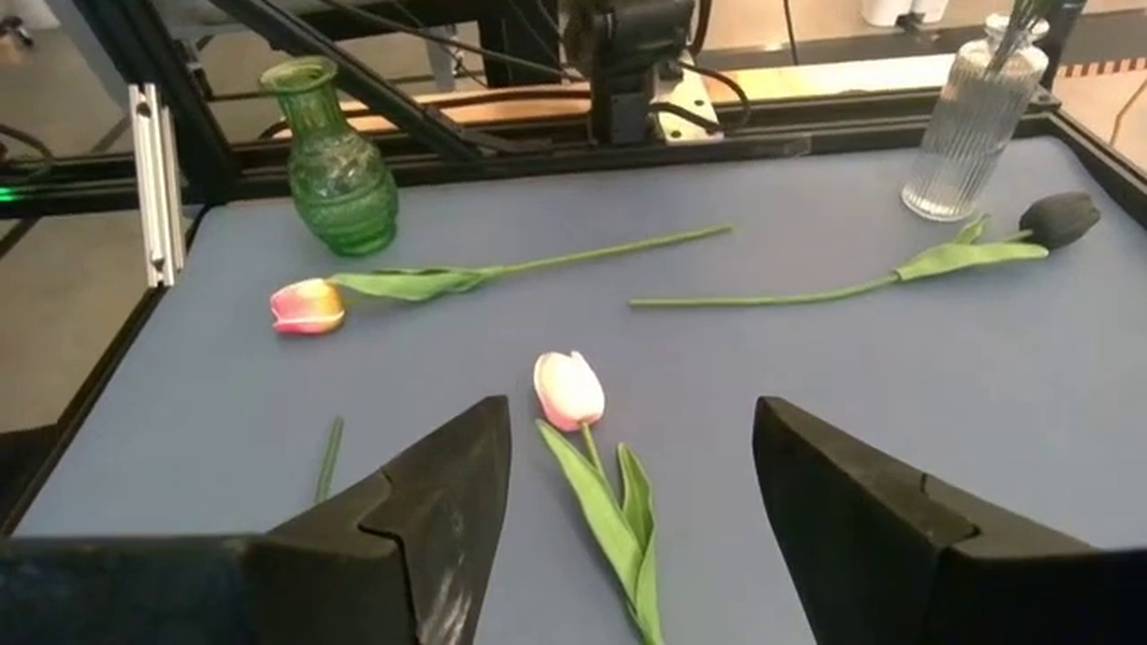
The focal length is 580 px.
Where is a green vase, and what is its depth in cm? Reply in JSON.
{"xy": [336, 158], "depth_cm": 39.8}
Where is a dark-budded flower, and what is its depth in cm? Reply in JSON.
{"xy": [1058, 221], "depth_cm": 38.9}
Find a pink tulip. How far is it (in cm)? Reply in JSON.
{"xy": [570, 389], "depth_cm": 32.0}
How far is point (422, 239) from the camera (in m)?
0.46
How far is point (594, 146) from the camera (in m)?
0.50
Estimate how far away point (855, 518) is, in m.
0.07
